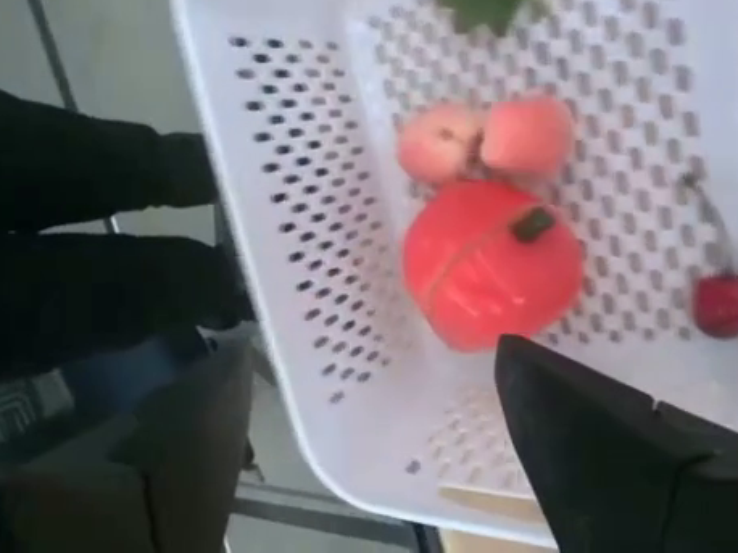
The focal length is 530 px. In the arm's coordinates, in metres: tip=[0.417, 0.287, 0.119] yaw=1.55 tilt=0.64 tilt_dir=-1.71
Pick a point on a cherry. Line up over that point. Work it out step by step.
Cherry: pixel (733, 302)
Where the gripper would land: (503, 266)
Offset right in the image ≈ 0.062 m
Offset up in the image ≈ -0.010 m
Image right, in the arm's axes = (cos(yaw), sin(yaw)) = (cos(1.55), sin(1.55)) = (0.021, 1.000)
Image up, in the arm's axes = (-sin(yaw), cos(yaw)) = (-1.000, 0.021)
Move = offset right × image right + offset up × image up = 0.062 × (0.021, 1.000) + (-0.010) × (-1.000, 0.021) = (0.011, 0.062) m
Target = tip + move = (0.417, 0.287) + (0.011, 0.062) = (0.428, 0.349) m
Length of the move = √(0.011² + 0.062²) = 0.063 m
Lined up before the move (within 0.02 m)? 0.063 ≥ 0.02, so no
